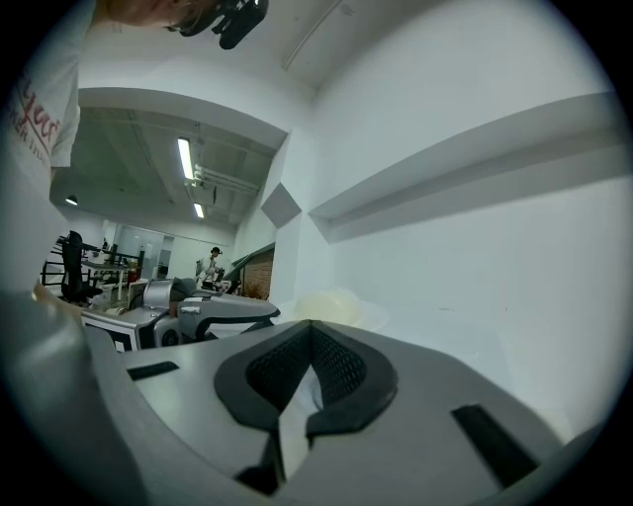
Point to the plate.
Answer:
[331,309]

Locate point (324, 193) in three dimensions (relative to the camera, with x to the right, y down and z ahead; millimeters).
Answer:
(49, -279, 729)

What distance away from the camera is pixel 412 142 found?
36.0cm

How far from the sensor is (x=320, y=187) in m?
0.771

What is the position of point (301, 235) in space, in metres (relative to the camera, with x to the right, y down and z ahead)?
(-0.075, -0.068, 0.800)

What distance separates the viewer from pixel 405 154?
0.382m

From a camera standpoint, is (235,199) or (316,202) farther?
(235,199)

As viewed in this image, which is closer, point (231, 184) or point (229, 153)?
point (229, 153)

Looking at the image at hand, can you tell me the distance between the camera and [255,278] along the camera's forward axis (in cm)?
235.4

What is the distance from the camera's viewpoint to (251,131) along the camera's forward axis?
3.085 feet

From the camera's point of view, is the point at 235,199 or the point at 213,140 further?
the point at 235,199

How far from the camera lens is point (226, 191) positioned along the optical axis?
3.510 meters

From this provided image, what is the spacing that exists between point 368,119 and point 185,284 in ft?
2.819

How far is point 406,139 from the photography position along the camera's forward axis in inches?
14.91

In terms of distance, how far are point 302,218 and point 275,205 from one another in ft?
0.888

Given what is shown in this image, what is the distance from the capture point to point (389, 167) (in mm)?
434

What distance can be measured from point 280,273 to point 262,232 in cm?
111.9

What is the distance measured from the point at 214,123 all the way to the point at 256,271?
2085 millimetres
